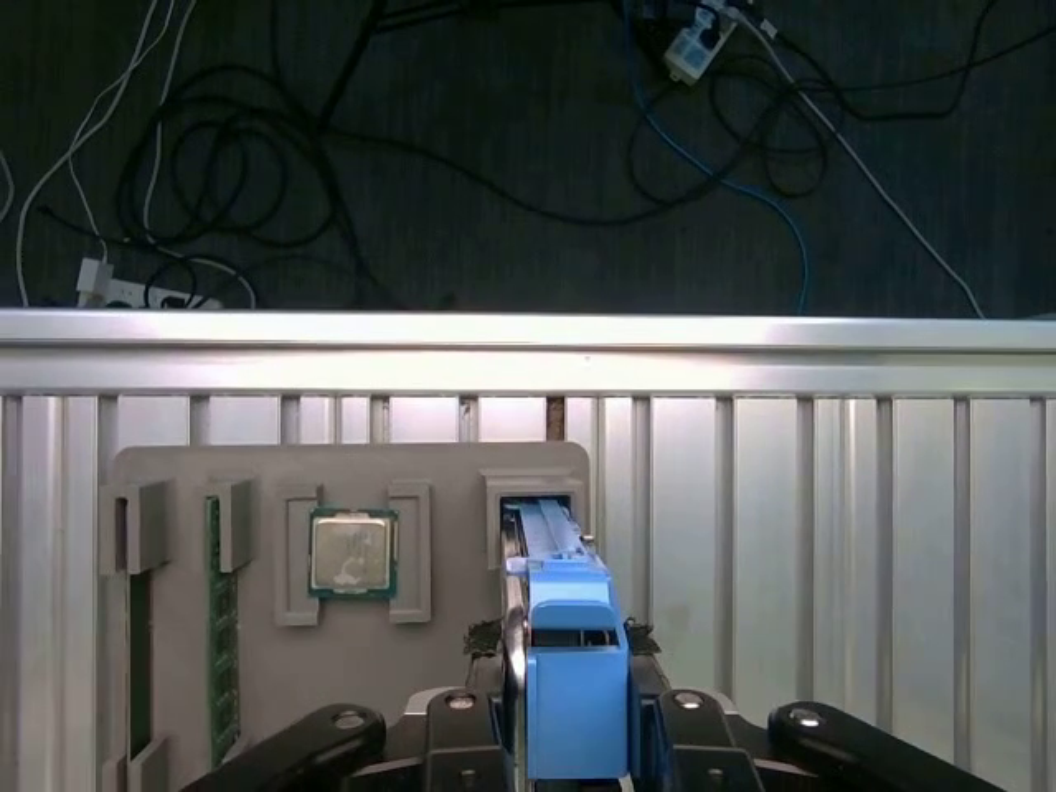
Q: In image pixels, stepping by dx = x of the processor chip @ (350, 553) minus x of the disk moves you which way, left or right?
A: Left
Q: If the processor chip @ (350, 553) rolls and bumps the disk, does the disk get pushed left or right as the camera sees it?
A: Right
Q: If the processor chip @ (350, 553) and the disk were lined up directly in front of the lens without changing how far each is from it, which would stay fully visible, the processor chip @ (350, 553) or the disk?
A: The disk
